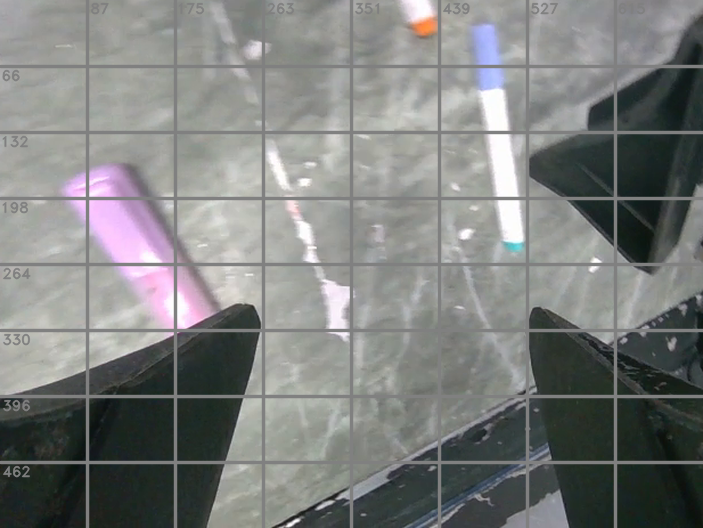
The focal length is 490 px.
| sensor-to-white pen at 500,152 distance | 10.6 inches. |
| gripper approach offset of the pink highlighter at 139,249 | 1.8 inches. |
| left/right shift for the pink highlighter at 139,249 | 4.1 inches to the left. |
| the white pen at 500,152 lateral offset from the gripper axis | 2.1 inches to the right. |
